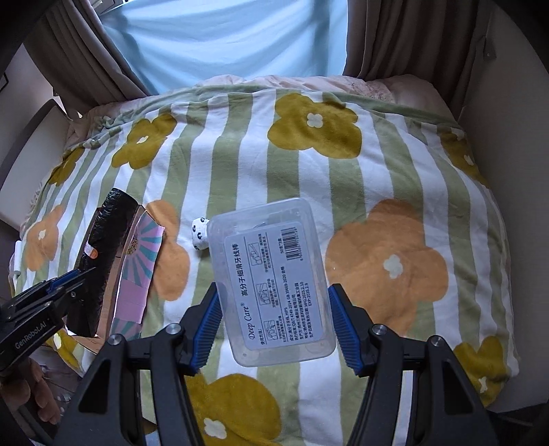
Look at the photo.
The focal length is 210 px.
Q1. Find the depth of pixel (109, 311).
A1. about 26.4 cm

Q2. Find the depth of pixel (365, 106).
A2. about 50.2 cm

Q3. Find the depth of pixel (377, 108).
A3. about 50.2 cm

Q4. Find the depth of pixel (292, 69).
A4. about 74.1 cm

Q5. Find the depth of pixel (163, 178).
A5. about 48.3 cm

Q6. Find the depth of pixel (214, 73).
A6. about 76.4 cm

